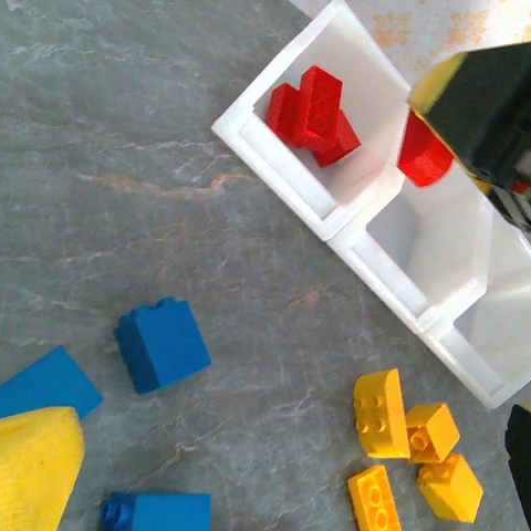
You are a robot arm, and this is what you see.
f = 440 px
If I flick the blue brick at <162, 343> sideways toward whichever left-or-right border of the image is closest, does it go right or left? left
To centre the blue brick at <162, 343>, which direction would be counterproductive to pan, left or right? right
